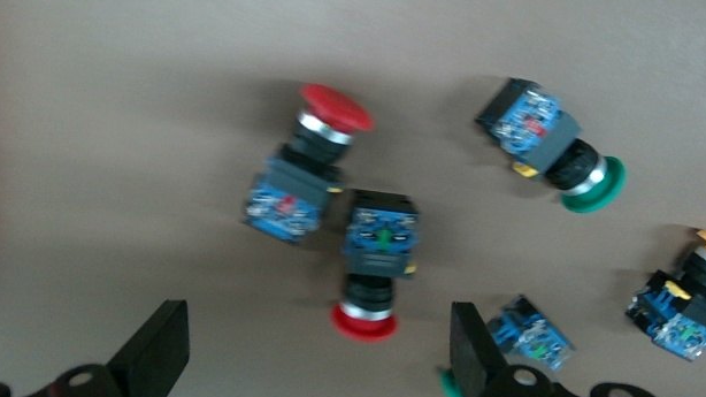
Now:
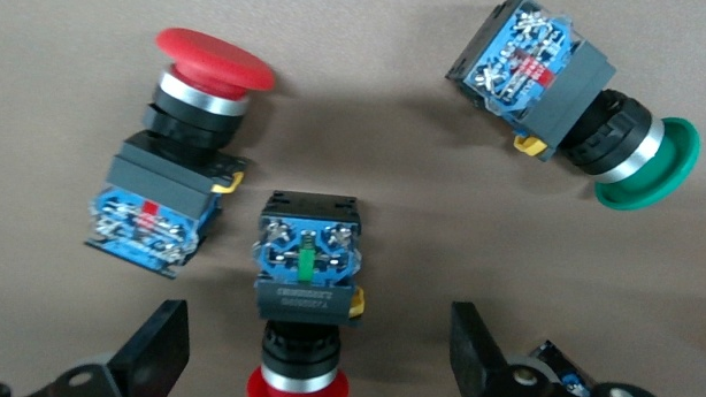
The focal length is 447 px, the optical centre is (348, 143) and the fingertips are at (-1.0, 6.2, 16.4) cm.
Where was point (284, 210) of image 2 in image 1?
[371, 204]
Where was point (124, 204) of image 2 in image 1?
[272, 197]
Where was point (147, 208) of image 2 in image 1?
[287, 200]
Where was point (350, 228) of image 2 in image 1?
[414, 217]
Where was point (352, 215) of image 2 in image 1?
[412, 209]
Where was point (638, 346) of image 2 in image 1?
[578, 299]
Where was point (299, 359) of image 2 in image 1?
[371, 299]
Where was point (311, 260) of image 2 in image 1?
[386, 237]
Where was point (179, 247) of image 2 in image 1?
[305, 226]
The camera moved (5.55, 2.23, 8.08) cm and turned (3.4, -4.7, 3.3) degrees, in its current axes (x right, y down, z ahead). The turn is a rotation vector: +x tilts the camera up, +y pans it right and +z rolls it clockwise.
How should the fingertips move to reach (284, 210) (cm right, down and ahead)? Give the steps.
Same point in image 1: (371, 204)
Lens distortion: small
Corrected for the turn = (371, 204) rotated by (-3.4, 4.7, -3.3) degrees = (413, 229)
Shift in x = 413 − 284 = 129 px
Pixels from centre = 413 − 348 = 65 px
Depth = (focal length × move right − pixels from centre × move ahead) / shift = (447 × 5.55 − 65 × 8.08) / 129 = (2480.85 − 525.2) / 129 = 1955.65 / 129 = 15.2 cm
Right of the camera = (x − centre x) × depth / focal length = (284 − 348) × 15.2 / 447 = -2.2 cm
Down from the camera = (y − centre y) × depth / focal length = (210 − 143) × 15.2 / 447 = 2.3 cm
From the fingertips = (right, down, depth) − fingertips = (-2.2, 2.3, 15.2) − (-1.0, 6.2, 16.4) = (-1.2, -3.9, -1.2) cm
Would closing now pinch that exact spot? no
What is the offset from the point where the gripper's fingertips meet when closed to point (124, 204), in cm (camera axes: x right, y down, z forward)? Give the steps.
Same point in image 1: (272, 197)
Lens distortion: small
Corrected for the turn = (272, 197) rotated by (-3.4, 4.7, -3.3) degrees = (313, 227)
Shift in x = 313 − 124 = 189 px
Pixels from centre = 313 − 348 = -35 px
Depth = (focal length × move right − pixels from centre × move ahead) / shift = (447 × 5.55 − (-35) × 8.08) / 189 = (2480.85 − (-282.8)) / 189 = 2763.65 / 189 = 14.6 cm
Right of the camera = (x − centre x) × depth / focal length = (124 − 348) × 14.6 / 447 = -7.3 cm
Down from the camera = (y − centre y) × depth / focal length = (204 − 143) × 14.6 / 447 = 2.0 cm
From the fingertips = (right, down, depth) − fingertips = (-7.3, 2.0, 14.6) − (-1.0, 6.2, 16.4) = (-6.3, -4.2, -1.8) cm
Would closing now pinch that exact spot? no
